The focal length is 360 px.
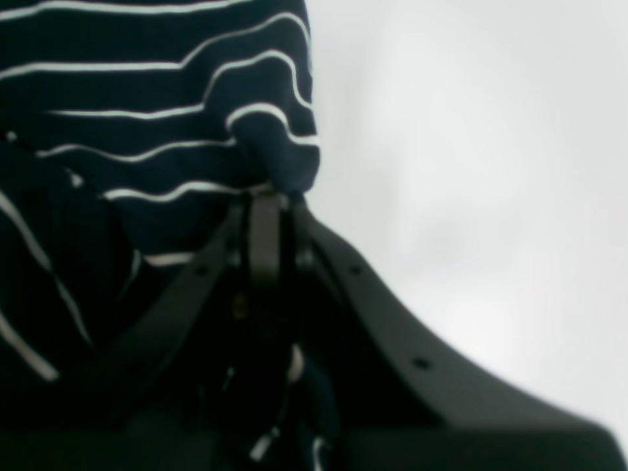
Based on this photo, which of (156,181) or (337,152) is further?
(337,152)

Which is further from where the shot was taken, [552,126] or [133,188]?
[552,126]

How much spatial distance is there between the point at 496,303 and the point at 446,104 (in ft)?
0.355

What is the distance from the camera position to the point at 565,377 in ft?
0.659

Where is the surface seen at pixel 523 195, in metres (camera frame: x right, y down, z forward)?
(0.111, -0.021, 0.202)

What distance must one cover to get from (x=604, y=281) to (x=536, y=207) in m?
0.055

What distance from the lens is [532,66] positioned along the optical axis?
0.208m

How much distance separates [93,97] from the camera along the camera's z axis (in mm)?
134

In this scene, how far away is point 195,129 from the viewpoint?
136 millimetres

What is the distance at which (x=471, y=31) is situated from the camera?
204 millimetres

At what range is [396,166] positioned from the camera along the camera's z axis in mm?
192

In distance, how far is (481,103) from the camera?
0.201 meters

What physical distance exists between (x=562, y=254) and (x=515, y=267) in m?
0.028

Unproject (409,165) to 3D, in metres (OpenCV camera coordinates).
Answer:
(0.049, -0.037, 0.193)

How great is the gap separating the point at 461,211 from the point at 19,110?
0.207m

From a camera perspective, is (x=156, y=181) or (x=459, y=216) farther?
(x=459, y=216)

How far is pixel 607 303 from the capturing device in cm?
20.7

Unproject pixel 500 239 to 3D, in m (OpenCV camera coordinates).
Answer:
(0.098, 0.002, 0.199)

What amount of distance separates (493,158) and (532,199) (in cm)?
3.0

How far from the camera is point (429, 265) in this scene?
0.192 m

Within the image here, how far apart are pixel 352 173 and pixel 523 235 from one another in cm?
9.7
